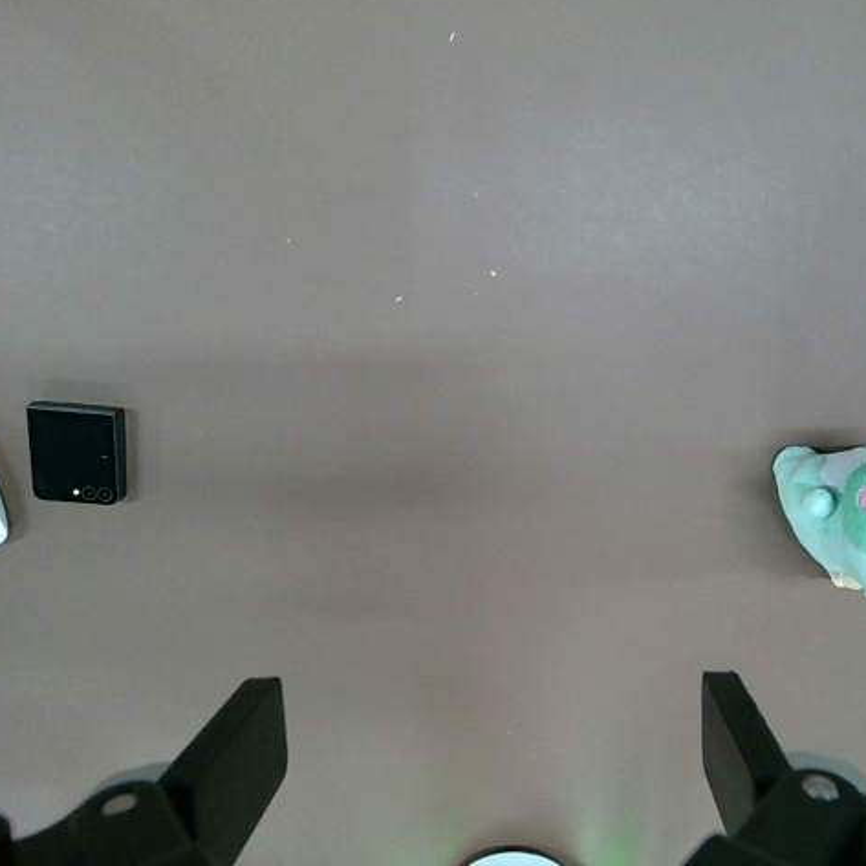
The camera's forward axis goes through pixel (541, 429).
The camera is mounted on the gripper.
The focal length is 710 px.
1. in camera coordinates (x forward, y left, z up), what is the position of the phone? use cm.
[58.9, 38.8, -1.8]
